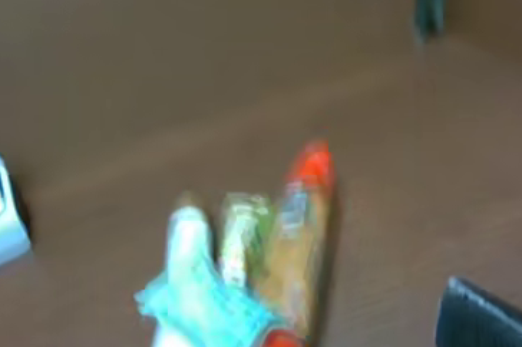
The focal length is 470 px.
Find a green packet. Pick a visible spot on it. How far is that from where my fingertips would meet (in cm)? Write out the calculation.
Where the fingertips would meet: at (208, 303), depth ≈ 9.5 cm
Green packet: at (247, 208), depth ≈ 54.7 cm
Ahead = object depth - fingertip depth = 54.7 - 9.5 = 45.2 cm
Right of the fingertips ≈ 4.5 cm
Down from the fingertips ≈ 5.4 cm
Distance = √(ahead² + right² + down²) = √(45.2² + 4.5² + 5.4²) = 45.7 cm
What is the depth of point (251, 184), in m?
0.647
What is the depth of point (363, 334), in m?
0.437
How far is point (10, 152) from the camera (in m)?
0.747
